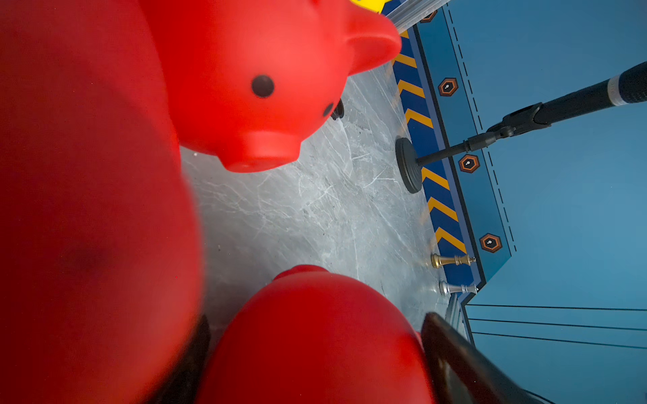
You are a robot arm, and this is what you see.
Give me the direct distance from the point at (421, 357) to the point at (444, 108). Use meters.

I'd say 0.669 m.

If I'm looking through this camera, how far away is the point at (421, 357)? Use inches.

It's roughly 3.3 in from the lens.

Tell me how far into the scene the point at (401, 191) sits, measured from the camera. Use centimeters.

Roughly 41.3 cm from the viewpoint.

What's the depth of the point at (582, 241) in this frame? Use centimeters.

48.6 cm or so.

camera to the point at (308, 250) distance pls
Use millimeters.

Close to 186 mm.

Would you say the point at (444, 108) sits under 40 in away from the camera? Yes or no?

yes

